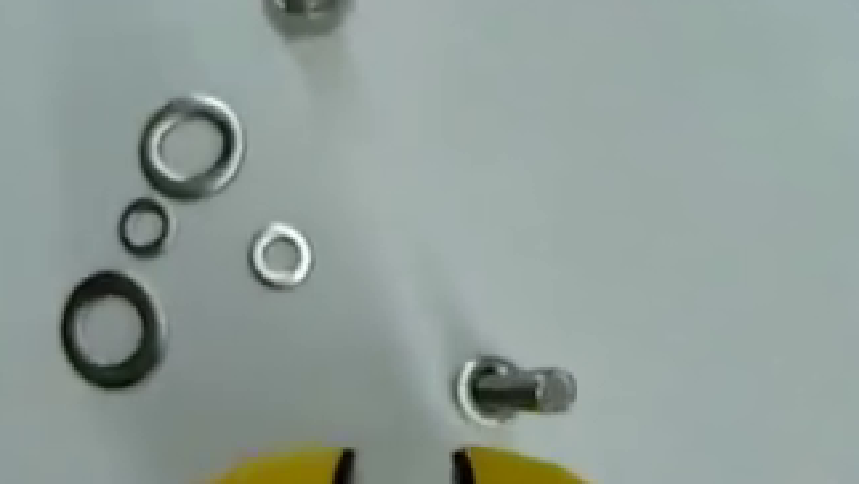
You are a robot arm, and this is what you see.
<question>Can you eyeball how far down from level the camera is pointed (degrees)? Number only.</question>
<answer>73</answer>
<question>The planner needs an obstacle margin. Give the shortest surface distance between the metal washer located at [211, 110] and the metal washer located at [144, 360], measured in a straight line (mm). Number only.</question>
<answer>27</answer>
